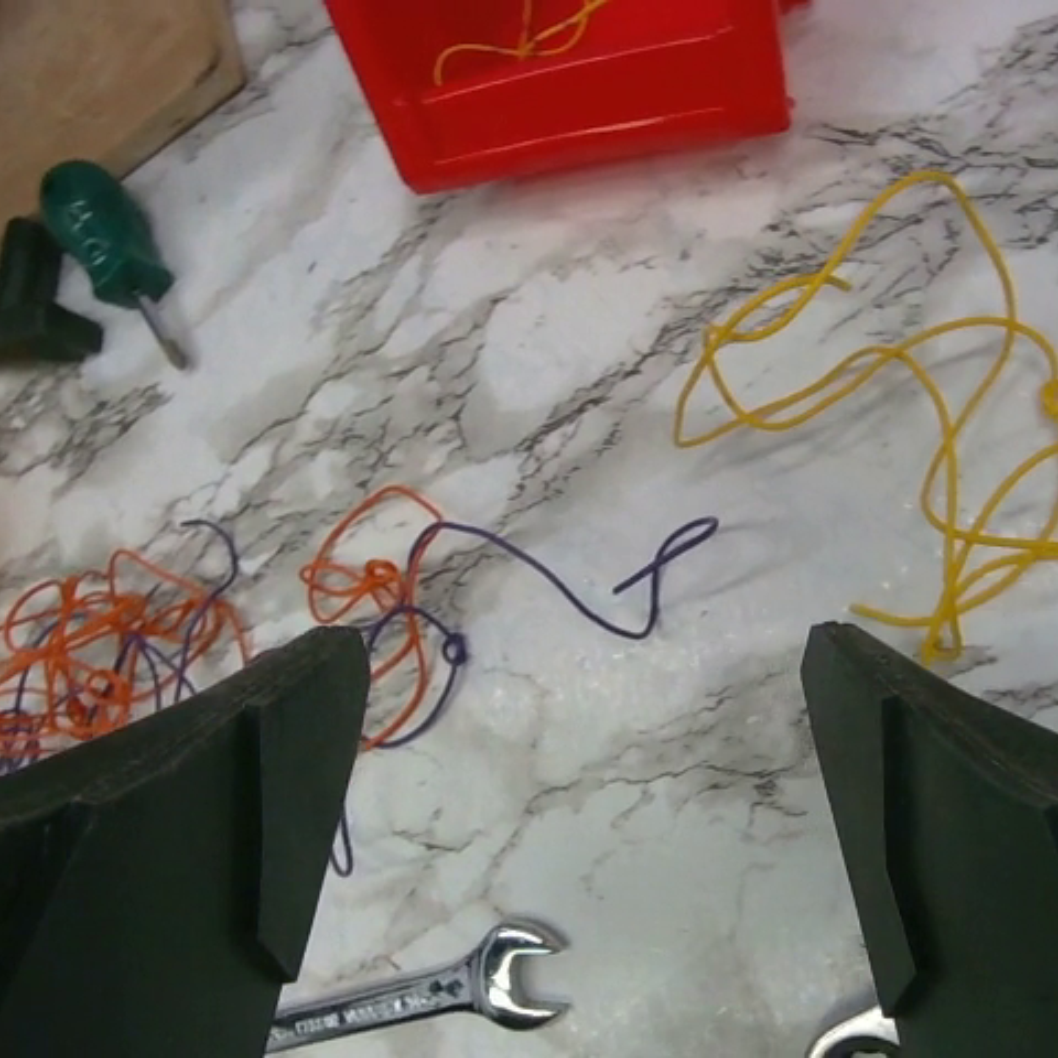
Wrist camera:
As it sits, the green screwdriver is 3.3 cm tall.
